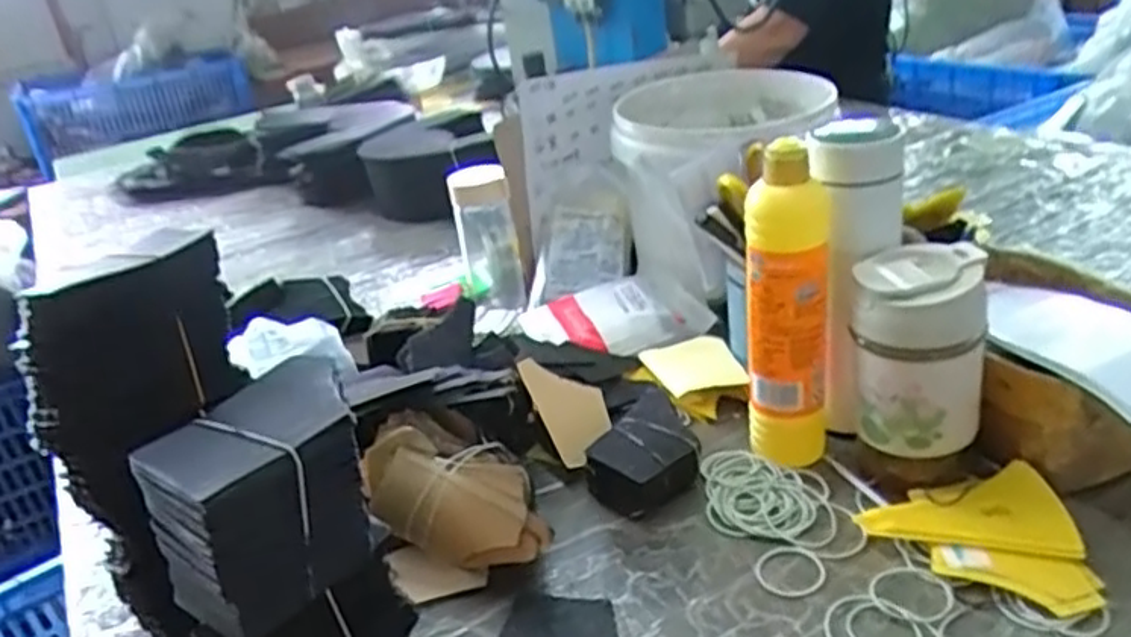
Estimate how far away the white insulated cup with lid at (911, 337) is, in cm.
56.7
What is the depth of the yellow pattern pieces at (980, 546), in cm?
52.3
